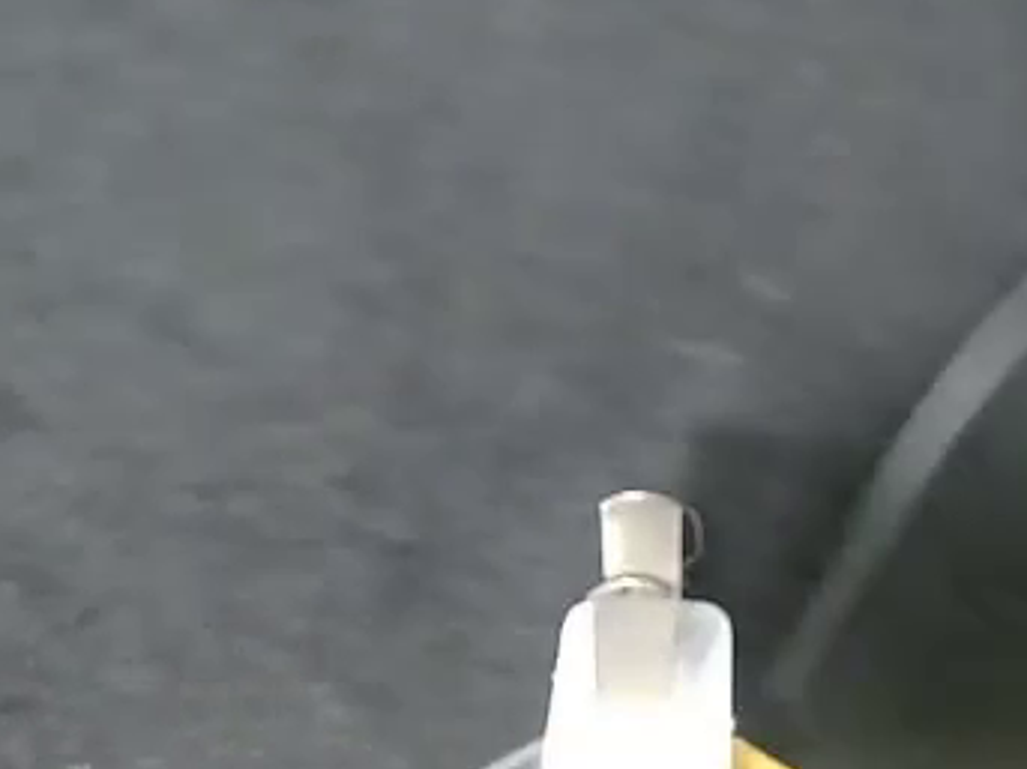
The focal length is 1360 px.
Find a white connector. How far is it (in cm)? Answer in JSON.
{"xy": [636, 752], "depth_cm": 11.1}
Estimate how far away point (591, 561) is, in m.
0.121
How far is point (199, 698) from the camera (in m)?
0.129
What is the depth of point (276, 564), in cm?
12.2
